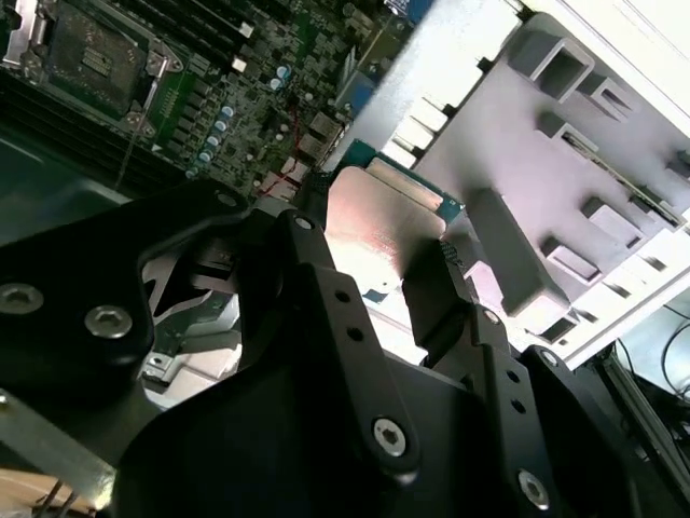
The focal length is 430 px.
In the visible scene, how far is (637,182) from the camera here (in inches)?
13.78

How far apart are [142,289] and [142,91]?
28.3 cm

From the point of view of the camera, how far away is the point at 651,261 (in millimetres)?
403

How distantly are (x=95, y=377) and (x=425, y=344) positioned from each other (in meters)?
0.096

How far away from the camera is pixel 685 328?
4.466 feet

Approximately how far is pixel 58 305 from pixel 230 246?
4.4cm

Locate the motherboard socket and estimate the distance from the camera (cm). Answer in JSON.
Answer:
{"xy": [92, 55], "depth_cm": 29.0}

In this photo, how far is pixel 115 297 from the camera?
68mm

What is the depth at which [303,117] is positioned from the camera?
30.8 centimetres

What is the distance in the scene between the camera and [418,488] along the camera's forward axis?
62 mm

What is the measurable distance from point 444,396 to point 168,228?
0.214 feet

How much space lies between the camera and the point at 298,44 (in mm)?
286

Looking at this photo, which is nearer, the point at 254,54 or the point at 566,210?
the point at 254,54

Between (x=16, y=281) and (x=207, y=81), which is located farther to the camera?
(x=207, y=81)

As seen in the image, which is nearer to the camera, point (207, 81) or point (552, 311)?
point (552, 311)

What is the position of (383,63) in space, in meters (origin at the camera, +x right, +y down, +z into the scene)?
(0.018, -0.086, 0.190)

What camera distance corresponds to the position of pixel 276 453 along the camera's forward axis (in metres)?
0.061

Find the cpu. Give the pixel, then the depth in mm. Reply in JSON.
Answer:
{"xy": [377, 216], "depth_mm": 144}

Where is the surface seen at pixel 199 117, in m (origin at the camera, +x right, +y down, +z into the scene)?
(-0.105, -0.103, 0.313)
